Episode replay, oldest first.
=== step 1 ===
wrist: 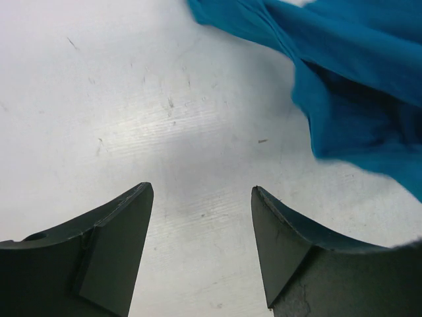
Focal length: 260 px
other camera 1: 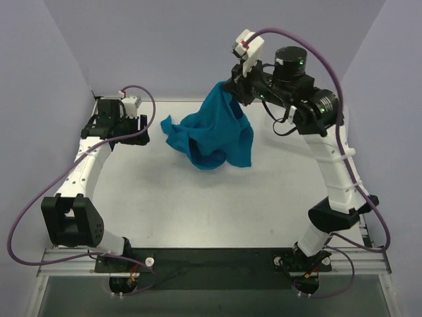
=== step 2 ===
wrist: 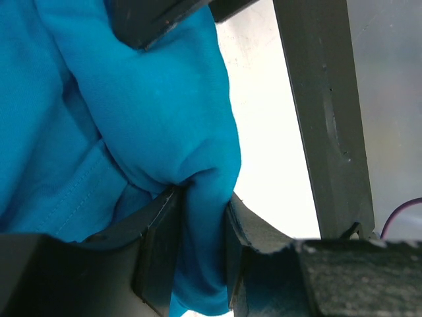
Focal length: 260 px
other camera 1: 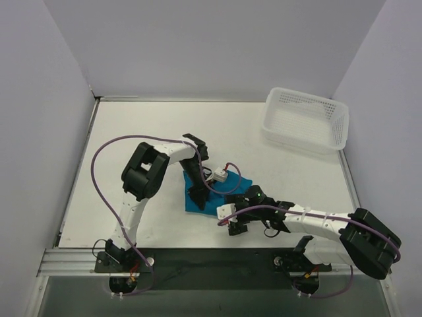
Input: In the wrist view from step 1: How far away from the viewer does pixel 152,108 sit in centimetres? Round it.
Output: 32 cm.
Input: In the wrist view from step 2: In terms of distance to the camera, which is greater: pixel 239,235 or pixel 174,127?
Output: Pixel 174,127.
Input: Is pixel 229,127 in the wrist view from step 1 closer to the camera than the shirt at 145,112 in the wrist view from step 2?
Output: Nope.
